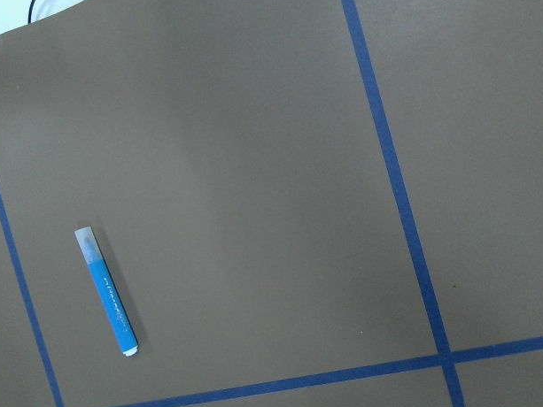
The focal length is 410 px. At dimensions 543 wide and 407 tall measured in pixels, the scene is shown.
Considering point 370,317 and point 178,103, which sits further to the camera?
point 178,103

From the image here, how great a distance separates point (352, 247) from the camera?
348mm

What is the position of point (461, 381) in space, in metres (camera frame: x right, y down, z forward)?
(0.156, 0.146, 0.334)

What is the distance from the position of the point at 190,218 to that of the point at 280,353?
0.148 metres

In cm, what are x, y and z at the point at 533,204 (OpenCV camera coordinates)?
(20.0, 0.1, 31.1)

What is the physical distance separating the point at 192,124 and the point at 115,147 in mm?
84

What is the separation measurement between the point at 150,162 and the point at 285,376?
0.236 meters

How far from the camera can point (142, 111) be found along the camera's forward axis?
0.387 meters

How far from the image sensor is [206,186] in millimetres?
377

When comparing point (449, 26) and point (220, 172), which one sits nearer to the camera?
point (449, 26)

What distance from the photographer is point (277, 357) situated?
37.2 centimetres

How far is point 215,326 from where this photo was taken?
38.5cm

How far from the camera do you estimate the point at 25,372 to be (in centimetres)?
44.7

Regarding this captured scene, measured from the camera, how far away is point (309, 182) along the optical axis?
1.157 feet

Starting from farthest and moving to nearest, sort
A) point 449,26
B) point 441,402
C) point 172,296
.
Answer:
point 172,296, point 441,402, point 449,26

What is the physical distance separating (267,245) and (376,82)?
166mm

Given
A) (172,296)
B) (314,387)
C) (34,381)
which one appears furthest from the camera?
(34,381)

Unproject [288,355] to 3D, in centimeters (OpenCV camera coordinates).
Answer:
(1.5, 13.7, 37.0)

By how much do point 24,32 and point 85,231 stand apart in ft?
0.696

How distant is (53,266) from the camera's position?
1.397 ft

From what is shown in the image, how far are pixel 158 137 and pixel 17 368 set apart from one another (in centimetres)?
30.7

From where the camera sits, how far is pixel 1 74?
0.423 m
